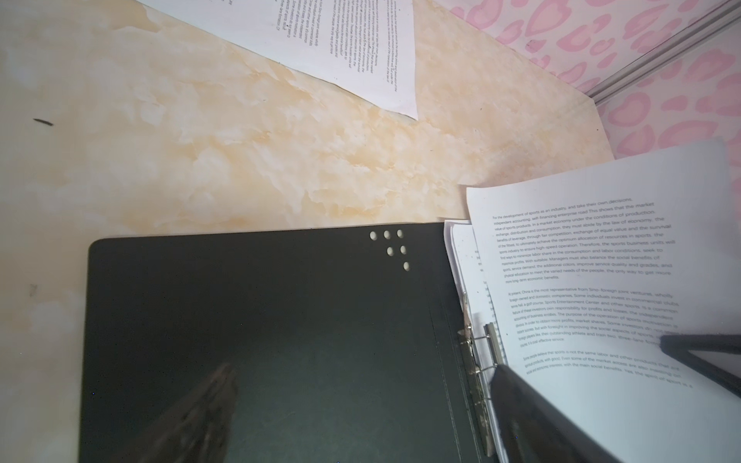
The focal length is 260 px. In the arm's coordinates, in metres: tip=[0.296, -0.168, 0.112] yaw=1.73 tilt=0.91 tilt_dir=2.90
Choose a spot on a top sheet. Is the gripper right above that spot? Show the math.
Top sheet: at (343, 41)
Going straight down, the gripper lands at: (293, 358)
Error right in the picture ≈ 0.027 m
Error up in the picture ≈ 0.302 m
Picture right, in the arm's axes = (cos(yaw), sin(yaw)) = (cos(1.73), sin(1.73)) = (-0.159, 0.987)
Picture up, in the arm's axes = (-sin(yaw), cos(yaw)) = (-0.987, -0.159)
Move = error right * picture right + error up * picture up = 0.027 * (-0.159, 0.987) + 0.302 * (-0.987, -0.159) = (-0.302, -0.021) m
Goal = tip + move = (0.296, -0.168) + (-0.302, -0.021) = (-0.006, -0.189) m
Distance to move = sqrt((-0.302)^2 + (-0.021)^2) = 0.303 m
Lined up (within 0.02 m)? 0.303 >= 0.02, so no
